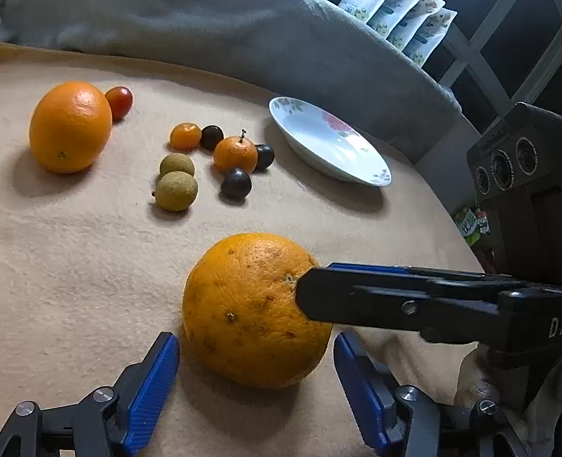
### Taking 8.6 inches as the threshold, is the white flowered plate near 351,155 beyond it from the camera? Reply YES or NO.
YES

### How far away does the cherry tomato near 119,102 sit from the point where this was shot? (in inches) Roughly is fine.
about 8 inches

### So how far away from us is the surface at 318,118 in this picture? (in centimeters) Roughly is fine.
about 40 centimeters

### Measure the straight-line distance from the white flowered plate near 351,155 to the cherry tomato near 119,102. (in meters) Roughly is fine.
about 0.30 meters

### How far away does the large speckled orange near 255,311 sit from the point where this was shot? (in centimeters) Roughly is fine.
about 10 centimeters

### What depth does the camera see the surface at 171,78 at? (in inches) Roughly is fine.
about 13 inches

